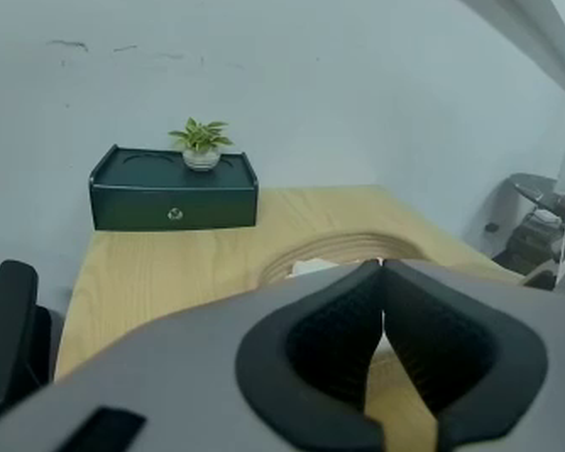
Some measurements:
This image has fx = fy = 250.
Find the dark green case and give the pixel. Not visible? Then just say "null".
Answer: (171,195)
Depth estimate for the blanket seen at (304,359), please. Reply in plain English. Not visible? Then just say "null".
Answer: null
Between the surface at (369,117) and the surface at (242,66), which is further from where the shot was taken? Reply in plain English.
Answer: Between the surface at (242,66) and the surface at (369,117), the one lying at greater depth is the surface at (369,117).
